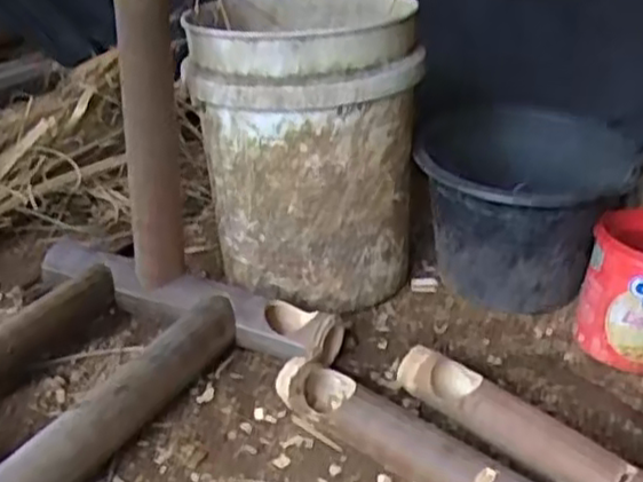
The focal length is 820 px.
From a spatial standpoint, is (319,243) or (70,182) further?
(70,182)

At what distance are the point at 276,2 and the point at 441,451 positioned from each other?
0.64 meters

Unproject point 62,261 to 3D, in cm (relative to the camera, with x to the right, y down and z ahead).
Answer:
(-33.6, 2.7, 105.8)

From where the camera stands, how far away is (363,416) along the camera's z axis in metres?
0.82

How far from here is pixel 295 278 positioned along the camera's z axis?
3.376 ft

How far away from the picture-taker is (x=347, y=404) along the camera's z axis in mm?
834

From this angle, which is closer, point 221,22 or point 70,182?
point 221,22

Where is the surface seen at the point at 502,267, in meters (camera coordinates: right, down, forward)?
(0.233, 0.034, 1.048)

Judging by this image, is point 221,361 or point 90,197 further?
point 90,197

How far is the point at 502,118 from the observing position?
1188 mm

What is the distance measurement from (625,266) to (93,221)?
0.80 meters

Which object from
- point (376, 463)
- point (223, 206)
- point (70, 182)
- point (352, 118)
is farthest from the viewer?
point (70, 182)

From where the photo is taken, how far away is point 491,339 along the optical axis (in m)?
1.03

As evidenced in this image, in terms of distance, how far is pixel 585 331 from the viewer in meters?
1.00

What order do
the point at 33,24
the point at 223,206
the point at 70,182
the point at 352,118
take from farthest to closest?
1. the point at 33,24
2. the point at 70,182
3. the point at 223,206
4. the point at 352,118

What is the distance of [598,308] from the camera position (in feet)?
3.21

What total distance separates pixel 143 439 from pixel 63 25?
99.2 centimetres

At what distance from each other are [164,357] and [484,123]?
61.9 centimetres

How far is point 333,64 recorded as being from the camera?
90.3 cm

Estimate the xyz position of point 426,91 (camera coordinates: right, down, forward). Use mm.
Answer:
(149, -214, 1170)

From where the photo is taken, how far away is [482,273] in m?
1.06

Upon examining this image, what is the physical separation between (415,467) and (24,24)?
1.21m

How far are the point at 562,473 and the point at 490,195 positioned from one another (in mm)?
334
